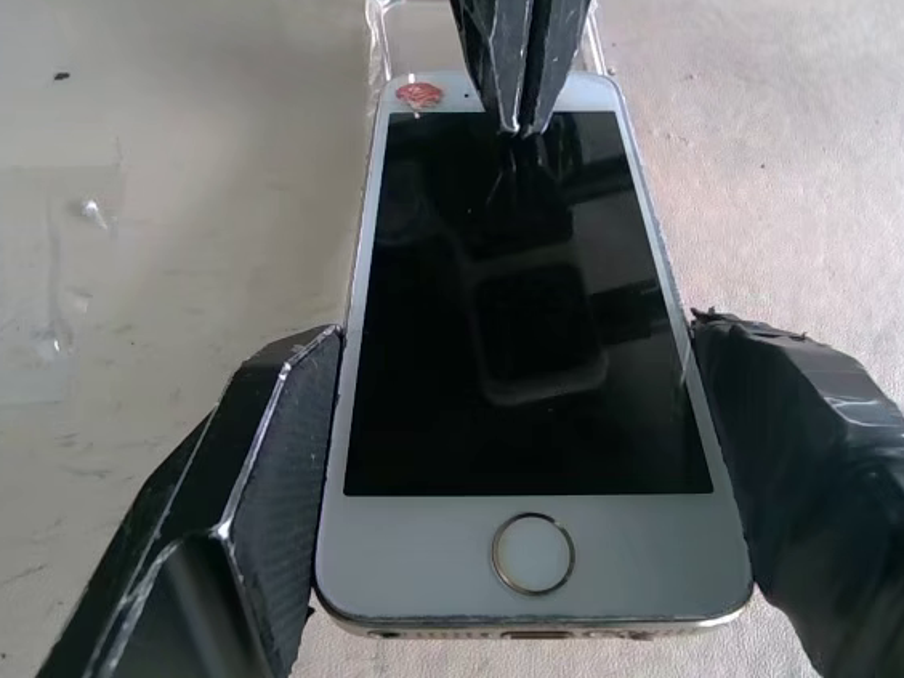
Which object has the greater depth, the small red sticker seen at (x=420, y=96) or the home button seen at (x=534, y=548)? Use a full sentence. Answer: Seen from the camera, of the small red sticker seen at (x=420, y=96) and the home button seen at (x=534, y=548) the further one is the small red sticker.
